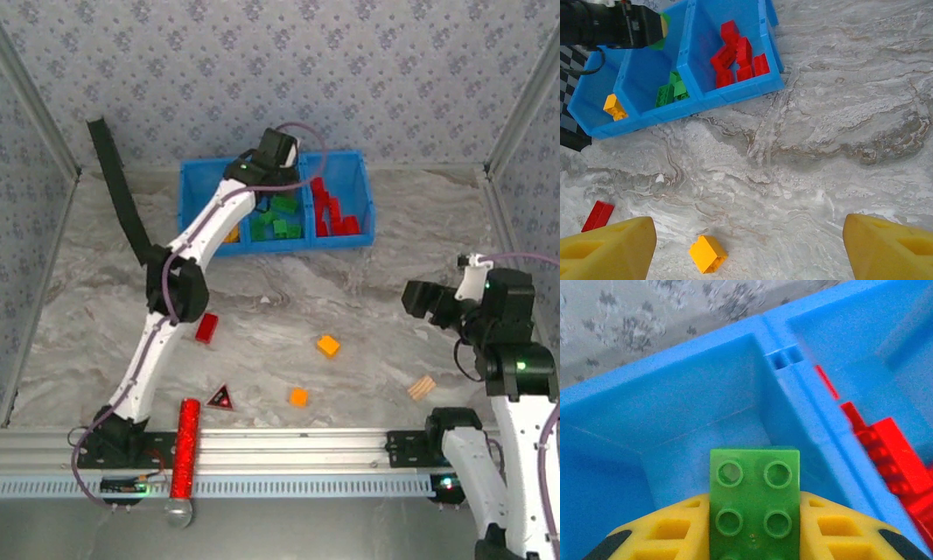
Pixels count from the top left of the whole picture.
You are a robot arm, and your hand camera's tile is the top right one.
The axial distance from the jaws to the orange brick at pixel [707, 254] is 14.5 centimeters.
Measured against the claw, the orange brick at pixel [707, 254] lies left.
